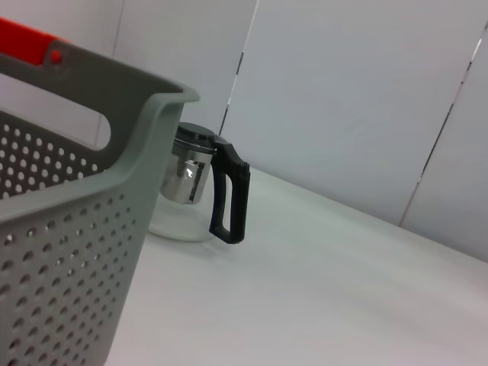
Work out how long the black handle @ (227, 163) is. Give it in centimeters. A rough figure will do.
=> 11 centimeters.
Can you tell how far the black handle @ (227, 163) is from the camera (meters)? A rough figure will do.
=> 0.49 meters.
